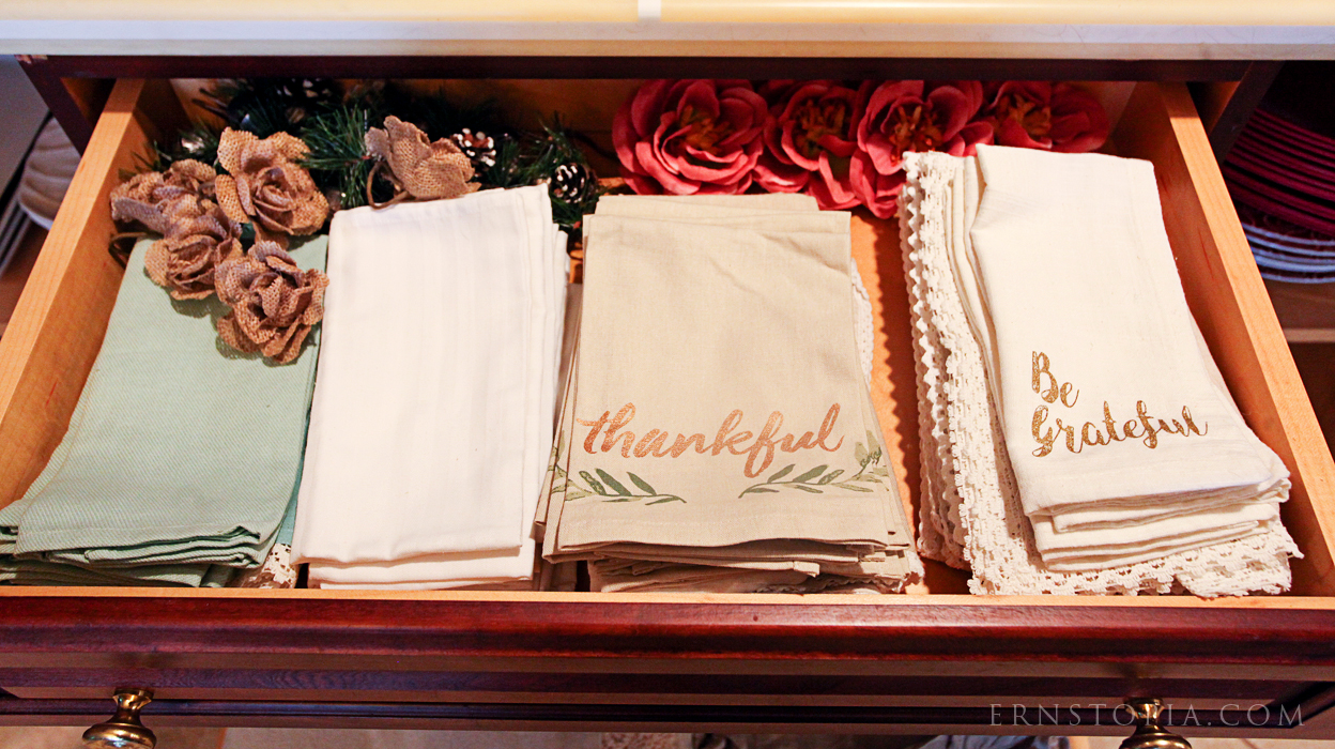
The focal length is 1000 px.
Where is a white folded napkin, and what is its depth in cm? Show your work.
Location: (434, 390)
Edge pixels: (398, 582), (474, 194)
Size in pixels = √((474 - 398)² + (582 - 194)²) = 395 px
Real size ≈ 24.8 cm
Depth = focal length · real size / size in pixels = 1000 · 24.8 / 395 = 62.8 cm
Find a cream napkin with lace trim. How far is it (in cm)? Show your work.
Location: (984, 458)
Edge pixels: (900, 214), (1200, 594)
Size in pixels = √((1200 - 900)² + (594 - 214)²) = 484 px
Real size ≈ 29.1 cm
Depth = focal length · real size / size in pixels = 1000 · 29.1 / 484 = 60.1 cm
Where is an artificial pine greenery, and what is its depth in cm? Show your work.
Location: (367, 111)
Edge pixels: (155, 147), (592, 171)
Size in pixels = √((592 - 155)² + (171 - 147)²) = 438 px
Real size ≈ 31.3 cm
Depth = focal length · real size / size in pixels = 1000 · 31.3 / 438 = 71.5 cm
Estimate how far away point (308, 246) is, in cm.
68.7
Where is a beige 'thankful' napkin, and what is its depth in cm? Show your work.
Location: (721, 402)
Edge pixels: (681, 199), (761, 586)
Size in pixels = √((761 - 681)² + (586 - 199)²) = 395 px
Real size ≈ 24.1 cm
Depth = focal length · real size / size in pixels = 1000 · 24.1 / 395 = 61.0 cm
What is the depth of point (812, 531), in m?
0.55
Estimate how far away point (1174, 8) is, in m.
0.62
